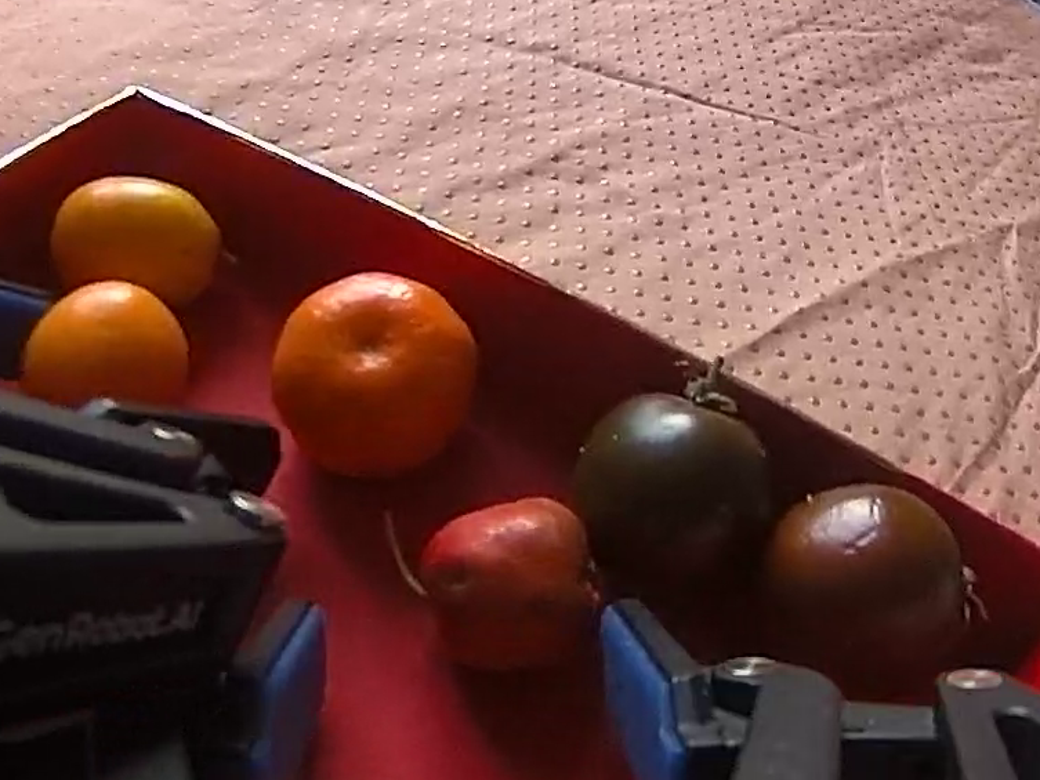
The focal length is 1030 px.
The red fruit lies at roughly 16.6 cm from the camera.
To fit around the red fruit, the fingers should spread 2.7 cm.
